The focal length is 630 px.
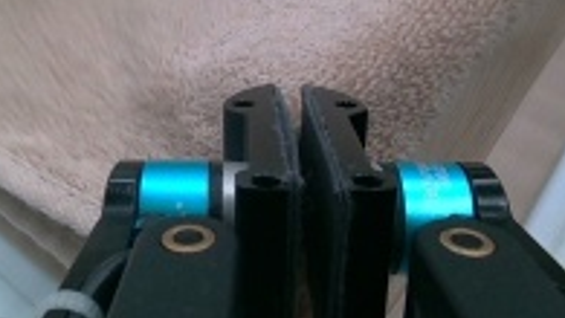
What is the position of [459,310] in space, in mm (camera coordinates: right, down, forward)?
(17, 15, 64)

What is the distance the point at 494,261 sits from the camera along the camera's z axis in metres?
0.070

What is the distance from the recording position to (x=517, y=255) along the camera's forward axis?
0.235 feet

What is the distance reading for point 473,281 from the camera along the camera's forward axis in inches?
2.65

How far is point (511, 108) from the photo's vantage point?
19.3 centimetres

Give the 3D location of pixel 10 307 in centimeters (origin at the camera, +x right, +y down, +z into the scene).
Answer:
(-6.4, 3.5, 14.5)

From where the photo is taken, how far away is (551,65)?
0.679ft

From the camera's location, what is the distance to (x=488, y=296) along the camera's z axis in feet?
0.215

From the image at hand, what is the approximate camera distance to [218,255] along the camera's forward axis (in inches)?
2.72

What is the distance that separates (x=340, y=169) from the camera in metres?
0.083

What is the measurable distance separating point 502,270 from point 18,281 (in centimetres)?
11.9

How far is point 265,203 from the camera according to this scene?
80 mm

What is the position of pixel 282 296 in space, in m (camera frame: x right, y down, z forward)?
(0.000, 0.018, 0.083)
